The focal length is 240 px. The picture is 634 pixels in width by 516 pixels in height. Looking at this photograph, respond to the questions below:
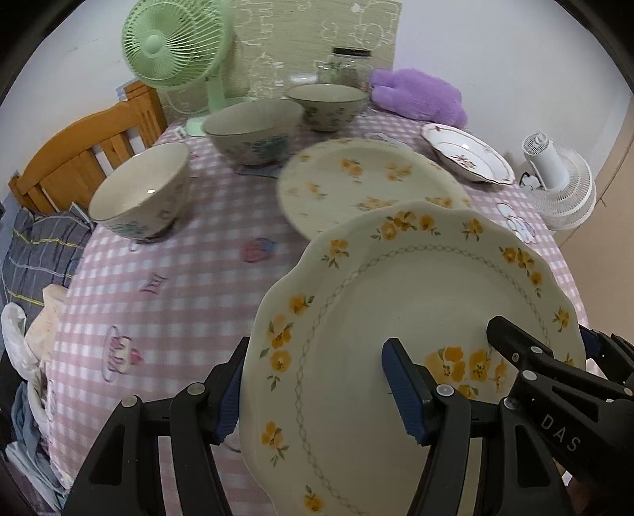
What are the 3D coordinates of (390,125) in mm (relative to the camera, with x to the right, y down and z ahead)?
(133, -285, 379)

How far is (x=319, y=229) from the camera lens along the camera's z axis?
0.620ft

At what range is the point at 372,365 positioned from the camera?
11.9 cm

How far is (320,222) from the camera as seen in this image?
19.5 cm

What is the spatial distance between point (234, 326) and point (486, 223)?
199 millimetres

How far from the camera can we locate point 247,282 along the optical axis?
20.1 cm

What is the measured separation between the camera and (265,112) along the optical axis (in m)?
0.276

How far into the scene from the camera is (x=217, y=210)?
0.809ft

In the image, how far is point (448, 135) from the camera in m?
0.344

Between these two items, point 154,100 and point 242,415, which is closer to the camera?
point 242,415

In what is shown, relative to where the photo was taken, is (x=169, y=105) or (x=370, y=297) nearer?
(x=370, y=297)

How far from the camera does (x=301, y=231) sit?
18.8cm

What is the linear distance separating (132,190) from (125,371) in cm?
19.9

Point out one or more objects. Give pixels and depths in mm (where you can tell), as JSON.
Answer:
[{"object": "pink checked cloth", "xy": [178, 278], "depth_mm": 201}, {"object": "glass jar", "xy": [351, 66]}, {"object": "purple plush", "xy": [416, 93], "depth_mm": 362}, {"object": "green fan", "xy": [174, 43]}]

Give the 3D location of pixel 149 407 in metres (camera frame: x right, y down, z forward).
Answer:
(-0.061, 0.046, 0.062)

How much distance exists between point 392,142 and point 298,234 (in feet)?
0.827

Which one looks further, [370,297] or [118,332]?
[118,332]

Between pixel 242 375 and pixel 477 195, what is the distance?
359 millimetres
